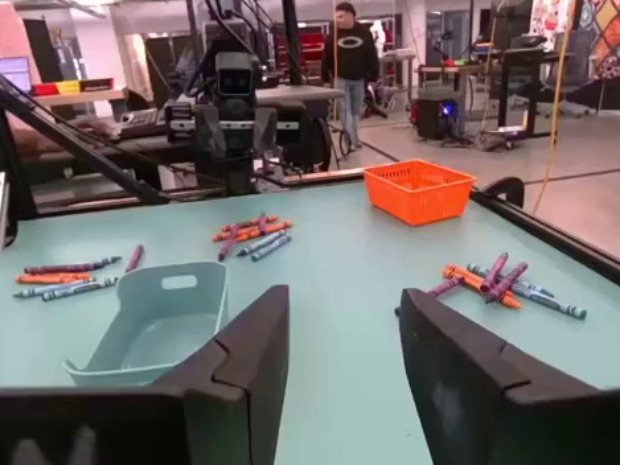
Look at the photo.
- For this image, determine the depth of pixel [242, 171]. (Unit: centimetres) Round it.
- That's 75cm.
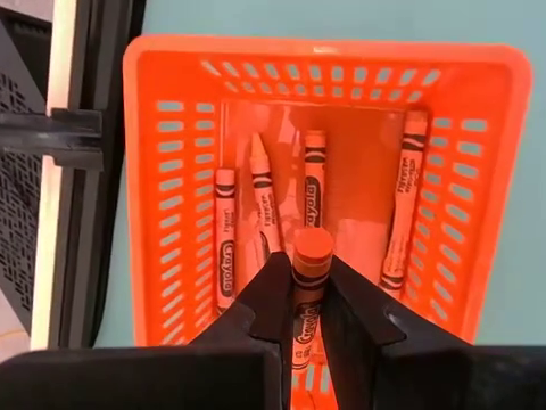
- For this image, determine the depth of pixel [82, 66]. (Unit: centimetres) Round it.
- That's 15cm.
